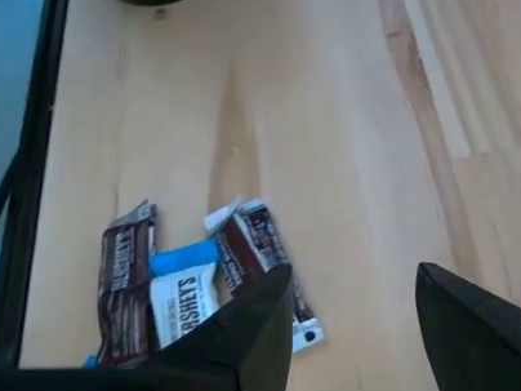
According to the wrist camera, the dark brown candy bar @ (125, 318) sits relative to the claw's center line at 2.2 in down.
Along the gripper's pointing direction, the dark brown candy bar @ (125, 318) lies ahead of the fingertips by 2.5 in.
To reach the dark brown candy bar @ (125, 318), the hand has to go left.
